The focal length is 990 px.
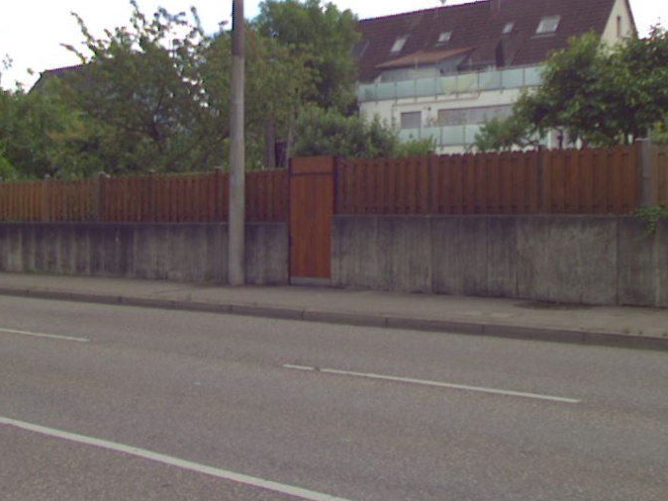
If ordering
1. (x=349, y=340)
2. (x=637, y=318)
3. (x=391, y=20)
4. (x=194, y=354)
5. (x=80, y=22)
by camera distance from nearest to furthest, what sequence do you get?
(x=194, y=354)
(x=349, y=340)
(x=637, y=318)
(x=80, y=22)
(x=391, y=20)

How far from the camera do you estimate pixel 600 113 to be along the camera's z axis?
2079cm

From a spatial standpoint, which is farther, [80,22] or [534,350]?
[80,22]

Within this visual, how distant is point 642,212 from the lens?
1365 cm

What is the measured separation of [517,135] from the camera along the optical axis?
32.2m

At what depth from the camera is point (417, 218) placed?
15.6 metres

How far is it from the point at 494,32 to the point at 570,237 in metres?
41.4

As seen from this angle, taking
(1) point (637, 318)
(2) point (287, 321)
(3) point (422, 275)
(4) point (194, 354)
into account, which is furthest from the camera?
(3) point (422, 275)

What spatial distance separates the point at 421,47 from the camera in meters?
56.1

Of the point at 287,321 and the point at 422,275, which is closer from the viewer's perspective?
the point at 287,321

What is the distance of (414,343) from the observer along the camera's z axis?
10995mm

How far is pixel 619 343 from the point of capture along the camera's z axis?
421 inches

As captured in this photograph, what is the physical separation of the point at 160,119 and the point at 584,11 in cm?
3077

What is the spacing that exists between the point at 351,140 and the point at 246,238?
16.6ft

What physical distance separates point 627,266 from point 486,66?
38.6 meters

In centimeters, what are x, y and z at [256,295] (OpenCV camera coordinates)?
(-122, 69, 1542)

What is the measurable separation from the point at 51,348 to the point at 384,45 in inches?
1955

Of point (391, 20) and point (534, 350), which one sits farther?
point (391, 20)

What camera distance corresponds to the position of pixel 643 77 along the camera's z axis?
18.3 meters

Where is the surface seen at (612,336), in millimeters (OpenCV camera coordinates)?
(2926, 876, 10766)

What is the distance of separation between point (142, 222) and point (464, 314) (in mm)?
9333

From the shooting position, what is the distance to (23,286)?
711 inches

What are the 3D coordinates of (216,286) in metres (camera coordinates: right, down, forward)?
(-2.09, 0.62, 17.36)
